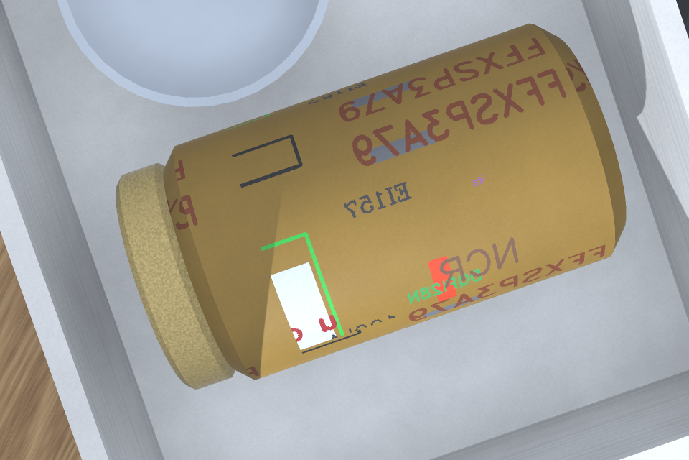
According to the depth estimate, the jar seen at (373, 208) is 33.1 cm from the camera.
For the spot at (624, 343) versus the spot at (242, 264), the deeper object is the spot at (624, 343).
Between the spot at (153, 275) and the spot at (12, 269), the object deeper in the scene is the spot at (12, 269).
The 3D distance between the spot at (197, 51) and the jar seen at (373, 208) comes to 10.5 cm.
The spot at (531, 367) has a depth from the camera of 40.9 cm.
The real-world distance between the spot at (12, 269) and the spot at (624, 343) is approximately 21.2 cm.
